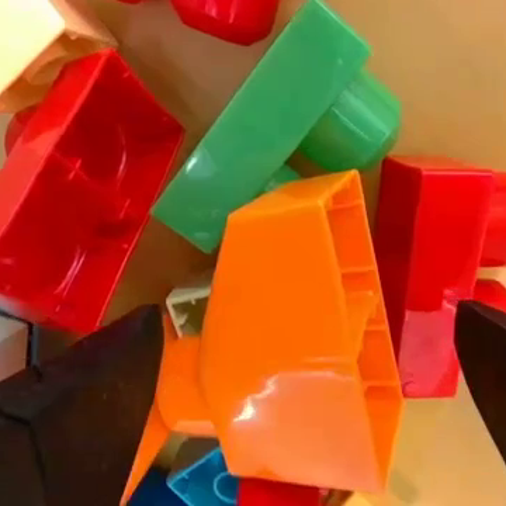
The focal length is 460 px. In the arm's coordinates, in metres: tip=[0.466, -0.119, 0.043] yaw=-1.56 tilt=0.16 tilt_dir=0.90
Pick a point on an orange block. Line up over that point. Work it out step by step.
Orange block: pixel (300, 331)
Spot straight below the gripper: (320, 328)
Gap right in the image: about -0.004 m
Gap up in the image: about 0.008 m
Image right, in the arm's axes = (cos(yaw), sin(yaw)) = (cos(-1.56), sin(-1.56)) = (0.011, -1.000)
Image up, in the arm's axes = (-sin(yaw), cos(yaw)) = (1.000, 0.011)
Move = gap right * image right + gap up * image up = -0.004 * (0.011, -1.000) + 0.008 * (1.000, 0.011) = (0.008, 0.004) m
Target = tip + move = (0.466, -0.119) + (0.008, 0.004) = (0.474, -0.115) m
Distance to move = sqrt(0.008^2 + 0.004^2) = 0.009 m
Lined up before the move (within 0.02 m)? 0.009 < 0.02, so yes
